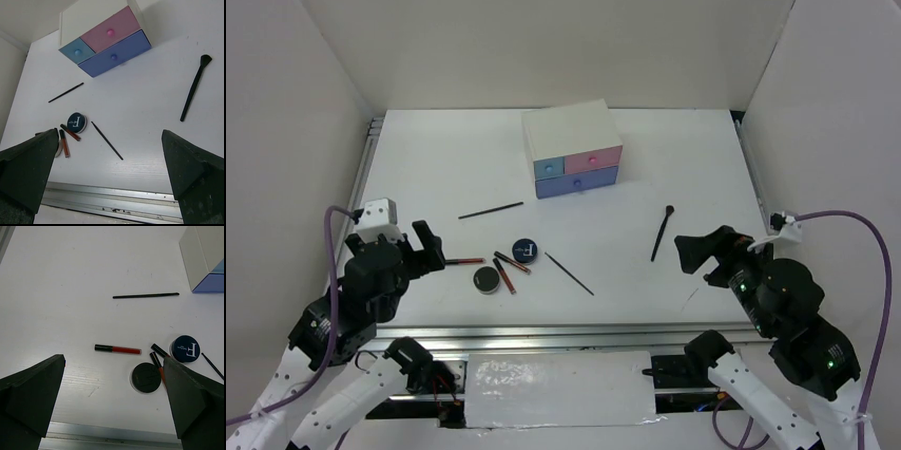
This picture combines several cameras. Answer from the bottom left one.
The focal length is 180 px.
The along-axis distance from the fingertips to the plain round compact near (145, 378) works out to 10 cm.
The gap from the gripper tips to the lip gloss tube near (117, 349) is around 25 cm.
With respect to the fingers, the plain round compact near (145, 378) is located on the right.
